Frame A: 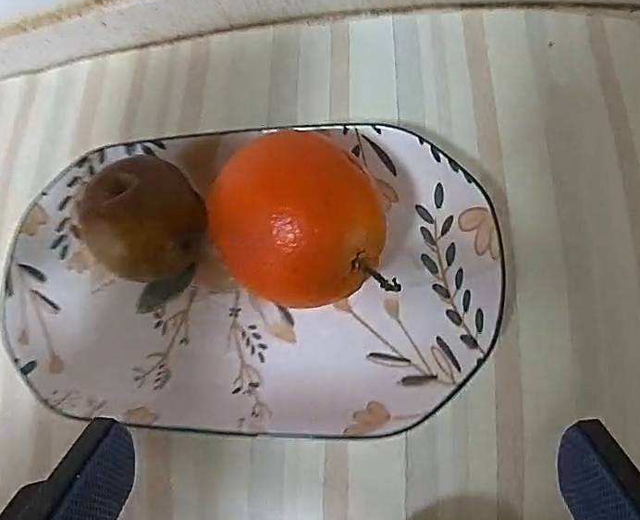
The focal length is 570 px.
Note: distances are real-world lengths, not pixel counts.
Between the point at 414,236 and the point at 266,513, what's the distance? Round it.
6 inches
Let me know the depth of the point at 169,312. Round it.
12 inches
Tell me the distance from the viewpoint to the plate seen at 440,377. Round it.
10 inches
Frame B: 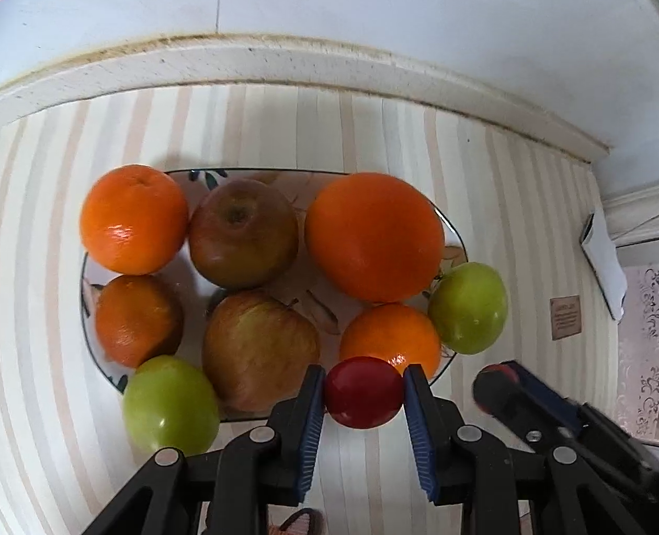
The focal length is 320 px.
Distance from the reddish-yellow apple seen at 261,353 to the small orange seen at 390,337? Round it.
3 inches
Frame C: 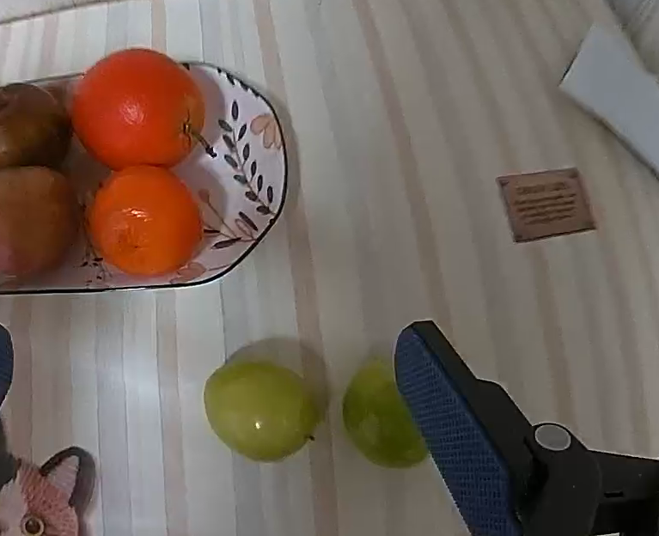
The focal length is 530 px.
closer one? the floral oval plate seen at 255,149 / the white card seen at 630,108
the floral oval plate
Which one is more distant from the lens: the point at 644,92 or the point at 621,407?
the point at 644,92
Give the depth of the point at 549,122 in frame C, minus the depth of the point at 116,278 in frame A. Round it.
3 inches
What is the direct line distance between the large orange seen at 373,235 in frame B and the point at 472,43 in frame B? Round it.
8 inches
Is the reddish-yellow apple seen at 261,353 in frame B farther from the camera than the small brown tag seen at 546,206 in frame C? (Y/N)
N
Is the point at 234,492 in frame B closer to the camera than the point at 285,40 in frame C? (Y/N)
Y
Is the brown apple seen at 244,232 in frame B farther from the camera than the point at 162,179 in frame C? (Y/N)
N
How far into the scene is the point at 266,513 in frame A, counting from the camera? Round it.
11 inches
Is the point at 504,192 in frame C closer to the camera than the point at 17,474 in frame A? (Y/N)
N
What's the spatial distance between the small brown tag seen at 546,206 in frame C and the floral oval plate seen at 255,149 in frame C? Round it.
8 inches
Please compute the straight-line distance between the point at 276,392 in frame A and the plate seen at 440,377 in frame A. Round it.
3 inches
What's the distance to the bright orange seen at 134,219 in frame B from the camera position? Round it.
5 inches
